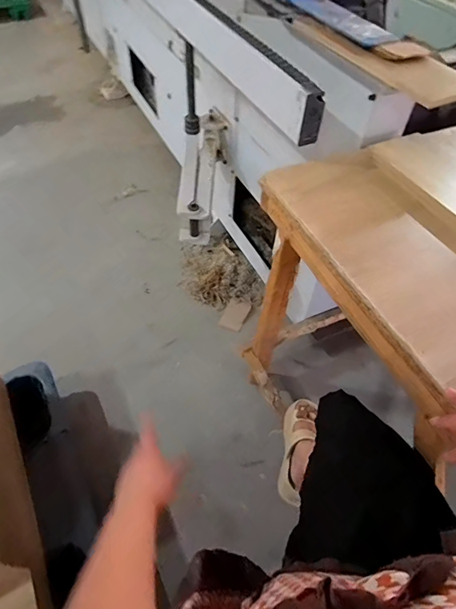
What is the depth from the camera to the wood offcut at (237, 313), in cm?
143.1
